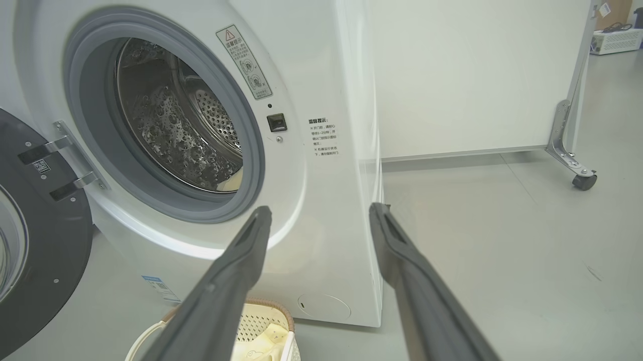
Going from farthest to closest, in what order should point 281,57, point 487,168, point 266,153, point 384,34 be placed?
point 487,168 → point 384,34 → point 266,153 → point 281,57

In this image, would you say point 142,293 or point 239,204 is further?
point 142,293

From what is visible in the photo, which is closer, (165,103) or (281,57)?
(281,57)

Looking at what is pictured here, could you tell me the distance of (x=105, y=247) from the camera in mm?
933

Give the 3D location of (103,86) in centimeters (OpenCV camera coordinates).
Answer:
(-36.0, -15.0, 39.4)

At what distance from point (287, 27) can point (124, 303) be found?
857 mm

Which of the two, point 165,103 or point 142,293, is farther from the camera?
point 142,293

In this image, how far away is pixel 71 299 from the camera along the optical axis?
28.86 inches

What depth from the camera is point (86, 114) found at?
0.385 metres

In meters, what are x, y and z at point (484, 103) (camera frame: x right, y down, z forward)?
(0.507, -0.230, 0.753)

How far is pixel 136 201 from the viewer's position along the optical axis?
465 mm

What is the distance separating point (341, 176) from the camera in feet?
0.998

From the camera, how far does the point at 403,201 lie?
0.835m

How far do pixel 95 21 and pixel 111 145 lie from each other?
218 mm

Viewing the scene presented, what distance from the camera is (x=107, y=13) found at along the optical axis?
287 mm

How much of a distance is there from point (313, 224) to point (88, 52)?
39.2 cm

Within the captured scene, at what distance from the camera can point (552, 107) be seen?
2.402ft

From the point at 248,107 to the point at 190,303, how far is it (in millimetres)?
284

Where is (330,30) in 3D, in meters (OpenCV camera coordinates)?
(0.009, -0.136, 0.227)

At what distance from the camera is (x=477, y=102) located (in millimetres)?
754

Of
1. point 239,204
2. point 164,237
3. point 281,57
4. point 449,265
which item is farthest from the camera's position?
point 449,265

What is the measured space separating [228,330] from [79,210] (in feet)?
1.842

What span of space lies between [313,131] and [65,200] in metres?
0.475
